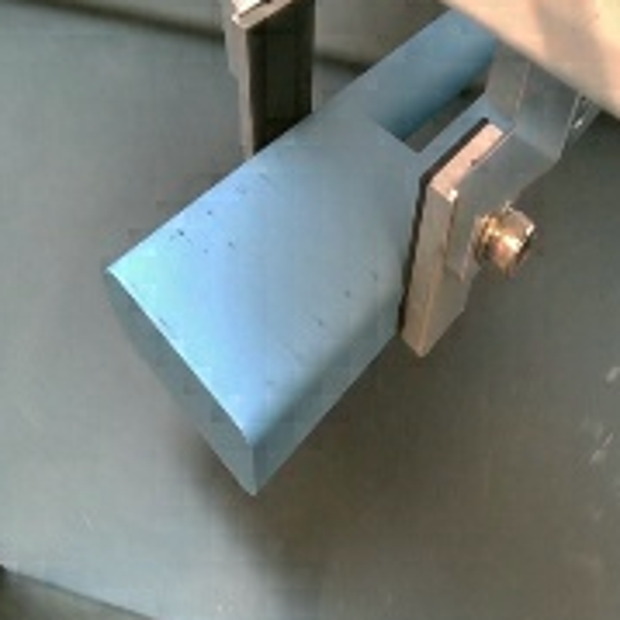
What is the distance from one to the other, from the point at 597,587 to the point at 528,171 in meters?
0.098

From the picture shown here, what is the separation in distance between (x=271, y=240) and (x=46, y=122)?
6.89 inches

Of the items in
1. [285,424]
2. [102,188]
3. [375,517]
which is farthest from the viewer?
[102,188]

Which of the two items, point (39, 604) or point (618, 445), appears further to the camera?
point (618, 445)

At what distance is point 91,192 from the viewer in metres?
0.225

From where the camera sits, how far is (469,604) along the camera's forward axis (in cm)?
14.6

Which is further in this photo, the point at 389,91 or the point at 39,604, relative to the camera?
the point at 389,91

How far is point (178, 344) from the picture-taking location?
107mm

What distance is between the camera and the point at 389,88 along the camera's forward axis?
15.9 centimetres

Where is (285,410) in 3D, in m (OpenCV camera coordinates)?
(-0.005, 0.015, 0.104)

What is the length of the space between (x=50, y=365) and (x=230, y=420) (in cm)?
10.9

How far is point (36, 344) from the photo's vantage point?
7.34 inches

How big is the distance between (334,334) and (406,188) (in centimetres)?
3.8

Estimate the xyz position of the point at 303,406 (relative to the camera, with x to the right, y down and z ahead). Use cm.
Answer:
(-0.1, 1.4, 10.7)

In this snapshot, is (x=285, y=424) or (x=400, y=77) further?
(x=400, y=77)

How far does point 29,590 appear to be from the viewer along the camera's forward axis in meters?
0.139

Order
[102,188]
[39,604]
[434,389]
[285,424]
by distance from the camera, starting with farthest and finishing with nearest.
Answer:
[102,188]
[434,389]
[39,604]
[285,424]

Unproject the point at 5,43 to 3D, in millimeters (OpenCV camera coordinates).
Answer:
(-155, -101, 278)

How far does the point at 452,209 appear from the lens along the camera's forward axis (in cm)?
10.1

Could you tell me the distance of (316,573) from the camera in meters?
0.149

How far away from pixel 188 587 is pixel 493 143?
0.114m

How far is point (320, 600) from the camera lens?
0.479ft
